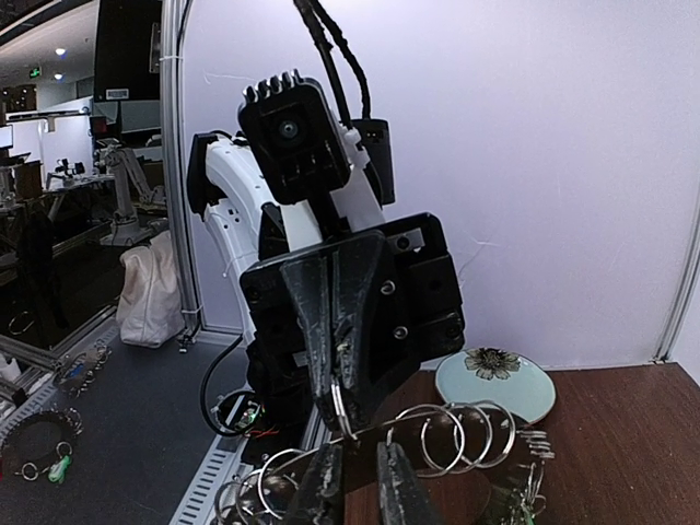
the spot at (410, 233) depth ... 0.173 m
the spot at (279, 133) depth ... 0.139 m
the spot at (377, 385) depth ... 0.122 m
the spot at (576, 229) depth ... 0.570 m
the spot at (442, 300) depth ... 0.173 m
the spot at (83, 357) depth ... 0.574 m
